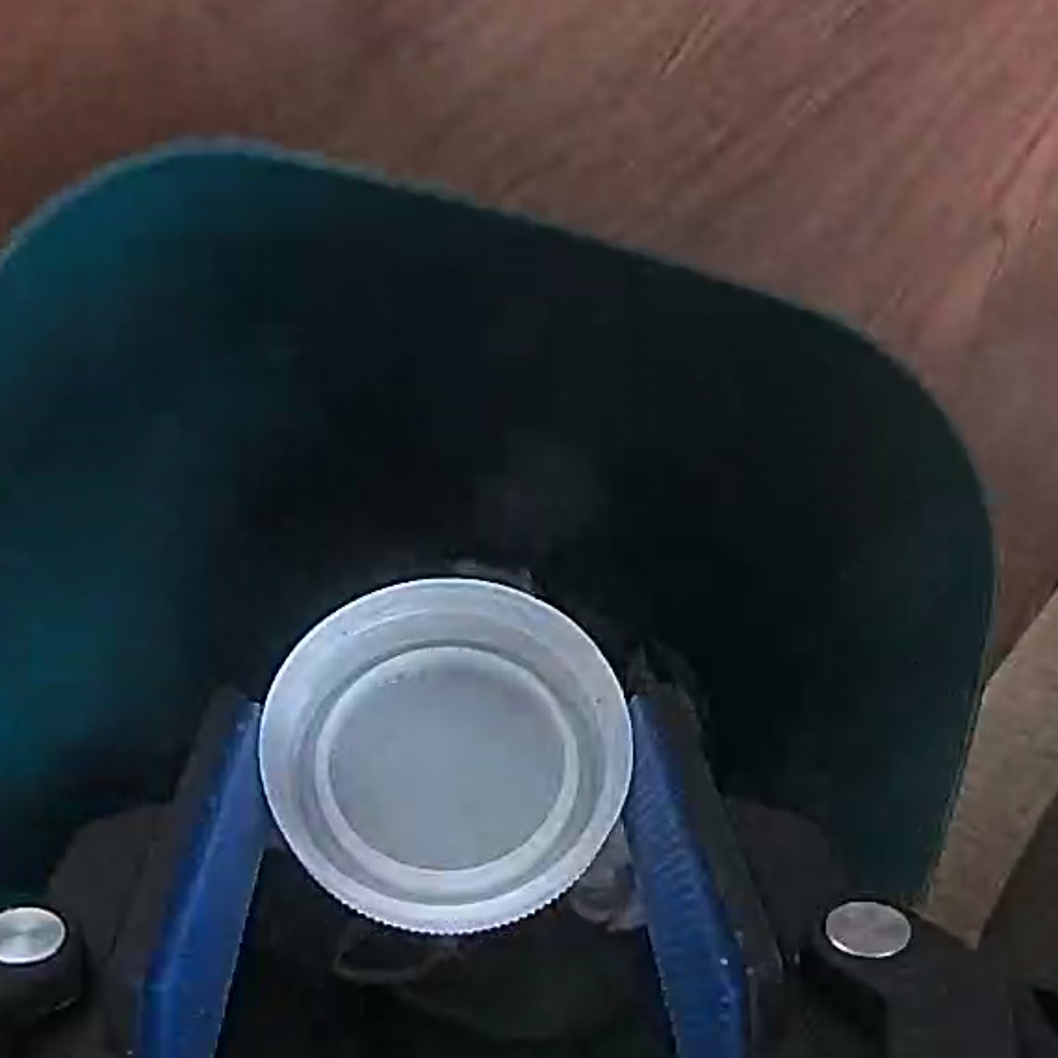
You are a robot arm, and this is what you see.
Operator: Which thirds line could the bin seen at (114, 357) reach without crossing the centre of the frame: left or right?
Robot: Left.
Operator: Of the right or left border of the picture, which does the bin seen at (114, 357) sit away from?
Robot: Right.
